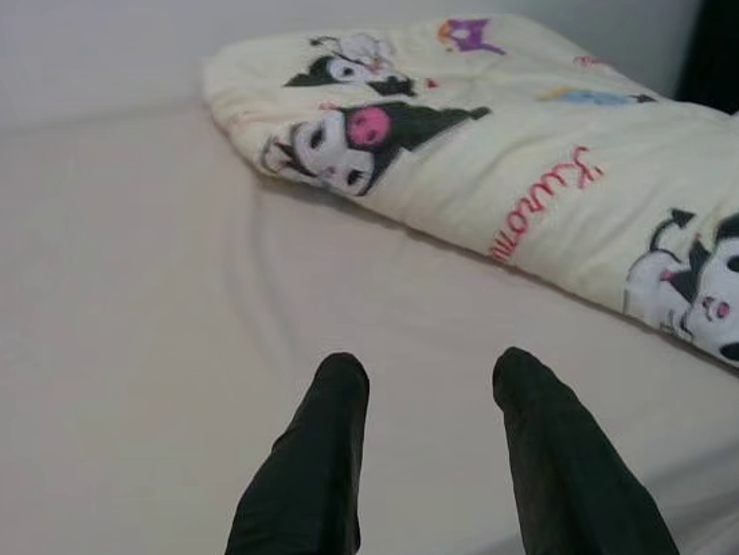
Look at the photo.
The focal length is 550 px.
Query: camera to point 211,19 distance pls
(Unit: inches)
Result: 34.9 inches from the camera.
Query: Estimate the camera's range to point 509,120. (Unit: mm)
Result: Around 519 millimeters.
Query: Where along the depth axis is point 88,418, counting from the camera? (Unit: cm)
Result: 40.5 centimeters or so.
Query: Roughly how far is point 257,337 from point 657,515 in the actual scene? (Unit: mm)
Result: They're about 416 millimeters apart.
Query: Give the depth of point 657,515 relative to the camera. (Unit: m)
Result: The depth is 0.063 meters.
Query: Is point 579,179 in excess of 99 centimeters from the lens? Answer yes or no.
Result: no
